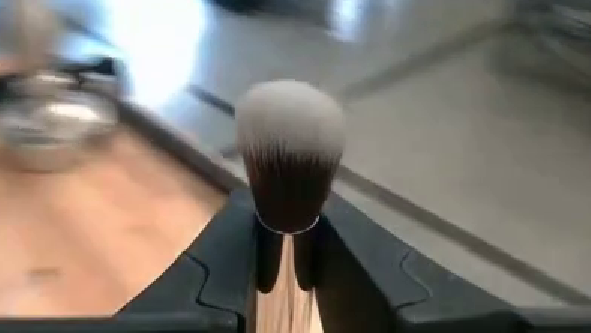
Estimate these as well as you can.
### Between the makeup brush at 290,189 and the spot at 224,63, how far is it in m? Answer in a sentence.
A string stretched from the spot at 224,63 to the makeup brush at 290,189 would measure 2.71 metres.

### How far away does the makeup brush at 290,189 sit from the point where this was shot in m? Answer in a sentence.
The camera depth at the makeup brush at 290,189 is 0.09 metres.

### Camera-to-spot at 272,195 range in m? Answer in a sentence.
The spot at 272,195 sits 0.09 metres from the camera.

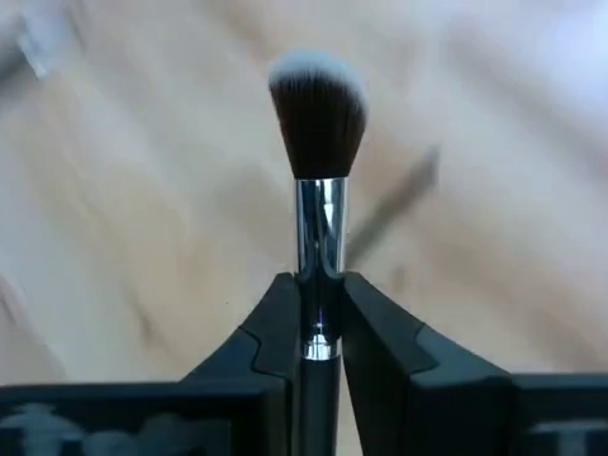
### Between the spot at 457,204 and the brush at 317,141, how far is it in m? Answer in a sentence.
A string stretched from the brush at 317,141 to the spot at 457,204 would measure 0.12 metres.

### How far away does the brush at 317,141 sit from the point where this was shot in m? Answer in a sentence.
The camera depth at the brush at 317,141 is 0.09 metres.

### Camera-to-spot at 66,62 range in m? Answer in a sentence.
The spot at 66,62 sits 0.23 metres from the camera.

